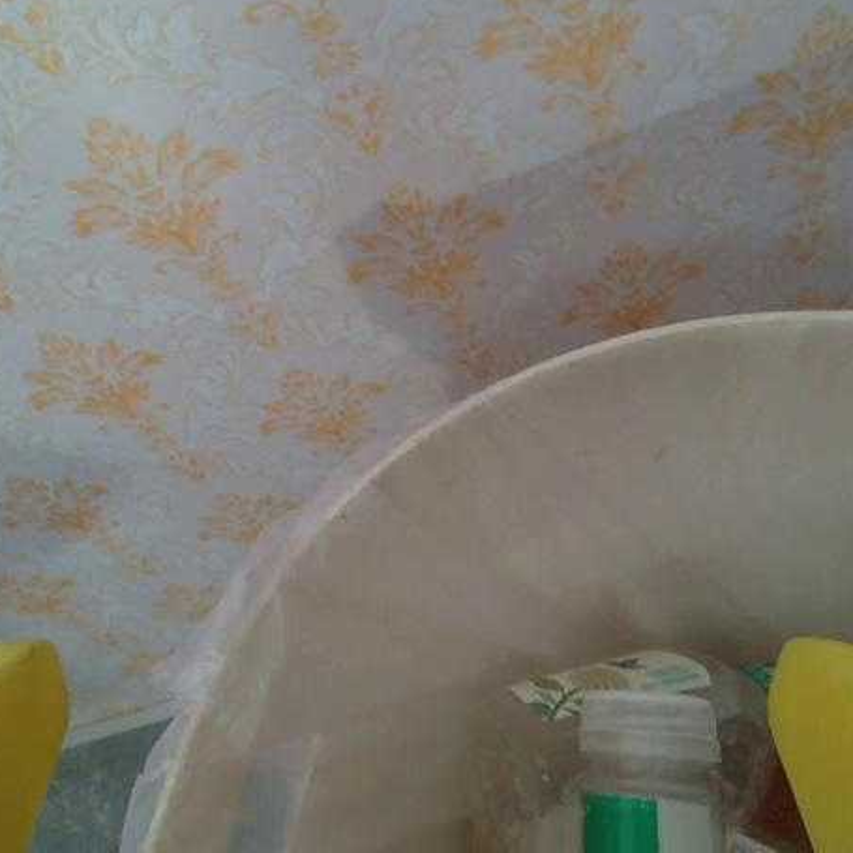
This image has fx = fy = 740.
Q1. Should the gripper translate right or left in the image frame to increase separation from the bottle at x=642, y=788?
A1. left

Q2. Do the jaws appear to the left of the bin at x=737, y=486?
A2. yes

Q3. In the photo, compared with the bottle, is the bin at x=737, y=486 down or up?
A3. up

